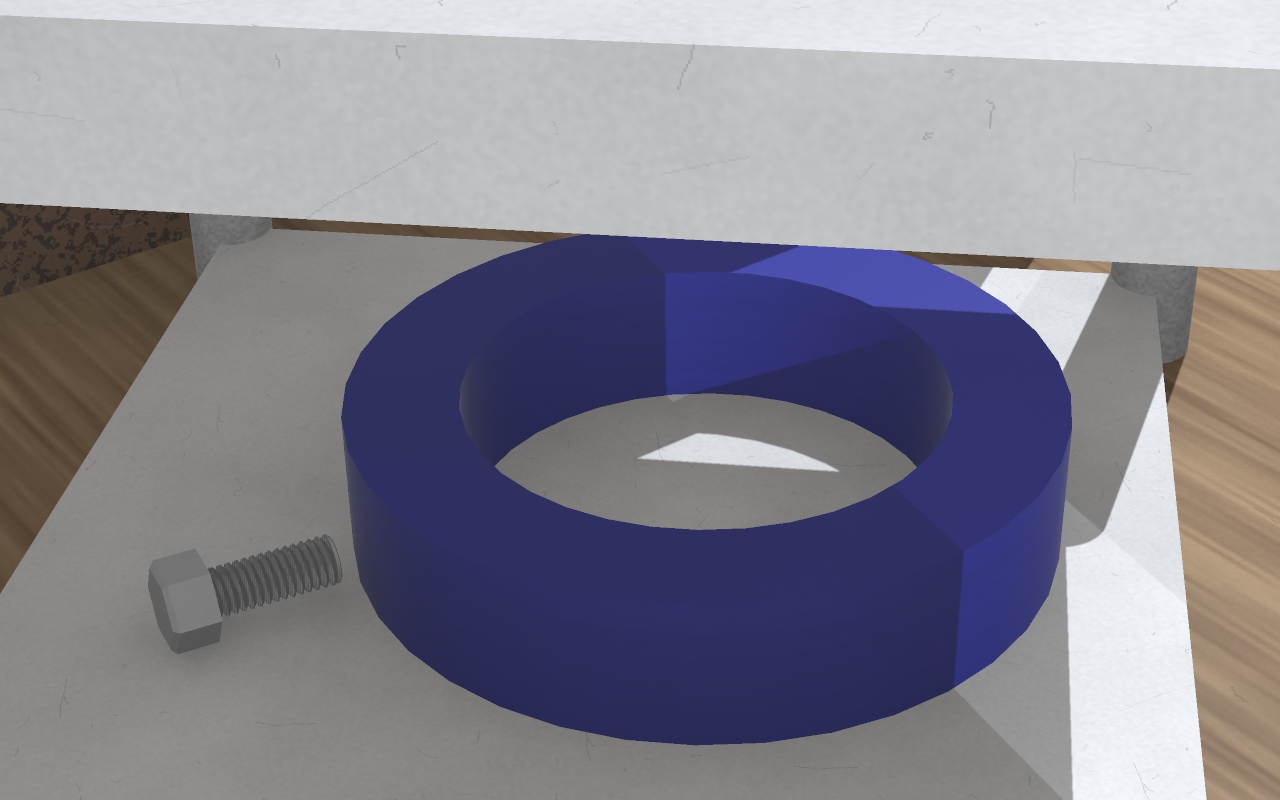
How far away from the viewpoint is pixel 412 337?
371 mm

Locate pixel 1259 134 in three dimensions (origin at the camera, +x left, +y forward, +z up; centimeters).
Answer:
(-4.1, 15.1, 1.7)

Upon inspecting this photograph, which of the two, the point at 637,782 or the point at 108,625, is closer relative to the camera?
the point at 637,782

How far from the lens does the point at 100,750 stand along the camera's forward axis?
12.69 inches

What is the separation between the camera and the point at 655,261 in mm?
392

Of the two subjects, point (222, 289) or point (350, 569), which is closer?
point (350, 569)

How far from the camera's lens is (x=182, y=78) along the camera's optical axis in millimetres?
160

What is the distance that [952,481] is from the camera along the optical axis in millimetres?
334

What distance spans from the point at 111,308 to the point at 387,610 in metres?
0.14

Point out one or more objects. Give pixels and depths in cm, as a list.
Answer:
- bolt (233,588): 34.0 cm

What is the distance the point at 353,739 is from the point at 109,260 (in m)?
0.18

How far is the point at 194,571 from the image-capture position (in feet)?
1.11

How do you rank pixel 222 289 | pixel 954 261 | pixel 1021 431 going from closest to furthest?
pixel 1021 431, pixel 222 289, pixel 954 261

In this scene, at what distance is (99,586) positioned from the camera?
0.35m

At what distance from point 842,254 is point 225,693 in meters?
0.13

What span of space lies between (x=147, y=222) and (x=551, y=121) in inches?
13.19

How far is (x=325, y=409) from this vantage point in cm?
39.9

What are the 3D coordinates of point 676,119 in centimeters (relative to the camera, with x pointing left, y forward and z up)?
(-0.2, 15.6, 1.9)
